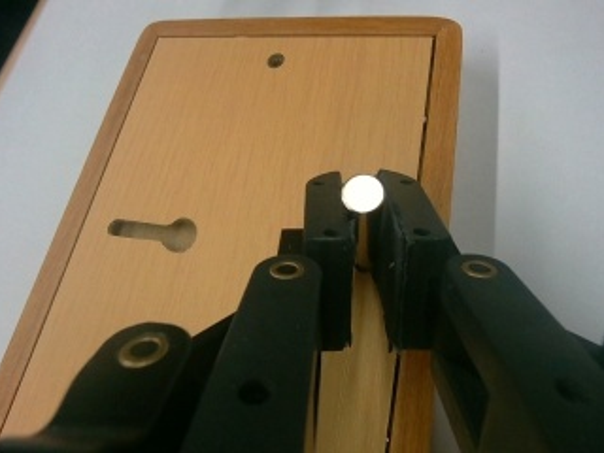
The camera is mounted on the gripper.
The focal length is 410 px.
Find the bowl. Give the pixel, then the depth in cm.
I don't see a bowl.

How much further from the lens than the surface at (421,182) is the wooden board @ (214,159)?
Relative to the surface at (421,182), the wooden board @ (214,159) is further back by 2.3 cm.

